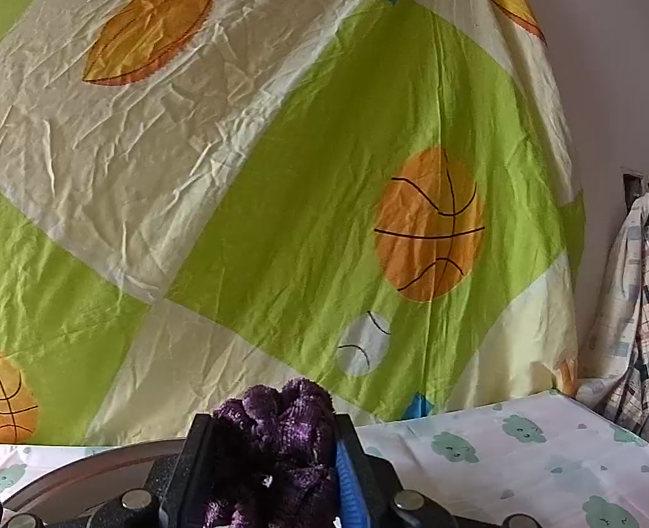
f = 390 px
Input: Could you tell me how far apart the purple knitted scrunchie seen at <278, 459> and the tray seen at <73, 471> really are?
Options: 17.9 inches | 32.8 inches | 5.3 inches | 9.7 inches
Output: 9.7 inches
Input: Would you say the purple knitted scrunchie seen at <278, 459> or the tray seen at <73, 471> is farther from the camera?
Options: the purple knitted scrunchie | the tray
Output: the tray
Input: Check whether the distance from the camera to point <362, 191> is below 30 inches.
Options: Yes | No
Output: Yes
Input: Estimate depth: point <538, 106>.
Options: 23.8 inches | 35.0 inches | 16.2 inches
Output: 16.2 inches
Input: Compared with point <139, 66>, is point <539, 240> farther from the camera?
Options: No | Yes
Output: Yes
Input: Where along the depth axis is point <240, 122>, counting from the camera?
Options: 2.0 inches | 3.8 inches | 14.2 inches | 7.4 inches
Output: 14.2 inches
